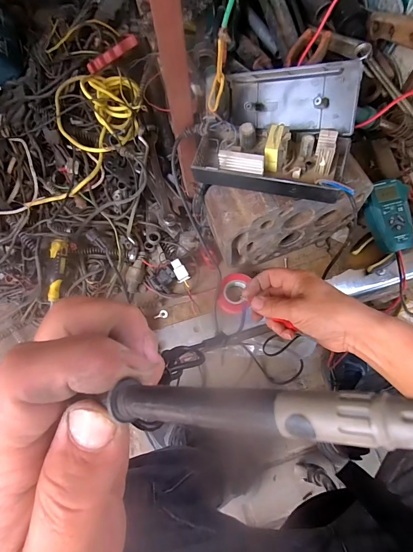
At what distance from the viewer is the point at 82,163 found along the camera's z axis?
0.546m

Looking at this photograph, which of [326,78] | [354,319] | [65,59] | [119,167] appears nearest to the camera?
[354,319]

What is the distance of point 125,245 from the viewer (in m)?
0.522

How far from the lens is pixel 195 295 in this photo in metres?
0.501

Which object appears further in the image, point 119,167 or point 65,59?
point 65,59

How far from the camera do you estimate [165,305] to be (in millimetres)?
497

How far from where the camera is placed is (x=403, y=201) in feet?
1.556

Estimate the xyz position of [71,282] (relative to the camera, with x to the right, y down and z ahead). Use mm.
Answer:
(-211, 11, 503)

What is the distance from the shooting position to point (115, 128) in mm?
528

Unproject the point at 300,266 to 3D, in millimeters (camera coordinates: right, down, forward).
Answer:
(149, -16, 512)

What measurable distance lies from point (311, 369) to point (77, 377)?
73.3 centimetres

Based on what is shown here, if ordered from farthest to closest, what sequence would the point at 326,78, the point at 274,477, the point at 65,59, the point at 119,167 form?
the point at 274,477
the point at 65,59
the point at 119,167
the point at 326,78

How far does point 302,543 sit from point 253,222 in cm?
34.3

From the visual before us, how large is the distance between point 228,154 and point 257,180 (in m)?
0.045

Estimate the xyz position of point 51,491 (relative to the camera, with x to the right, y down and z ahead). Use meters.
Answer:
(-0.047, 0.065, 0.097)

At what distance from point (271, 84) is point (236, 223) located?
6.78 inches

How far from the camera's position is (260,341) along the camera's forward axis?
2.366 ft

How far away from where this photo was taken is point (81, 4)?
62.7cm

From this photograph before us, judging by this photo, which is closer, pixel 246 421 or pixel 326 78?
pixel 326 78

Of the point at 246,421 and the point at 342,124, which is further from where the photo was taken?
the point at 246,421

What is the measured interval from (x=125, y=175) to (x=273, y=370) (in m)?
0.530

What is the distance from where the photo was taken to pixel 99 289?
19.95 inches

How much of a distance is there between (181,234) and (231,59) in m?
0.322
